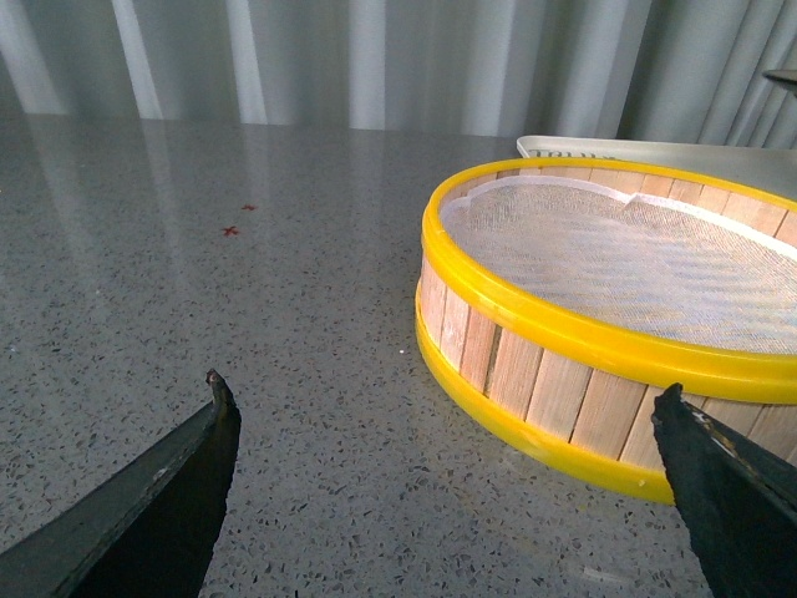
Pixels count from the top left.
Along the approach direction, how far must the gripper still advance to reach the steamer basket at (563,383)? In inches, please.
2.5 in
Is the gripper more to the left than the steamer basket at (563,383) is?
yes
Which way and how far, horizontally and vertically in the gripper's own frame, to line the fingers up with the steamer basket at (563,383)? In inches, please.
right: 2.0 in / down: 1.7 in
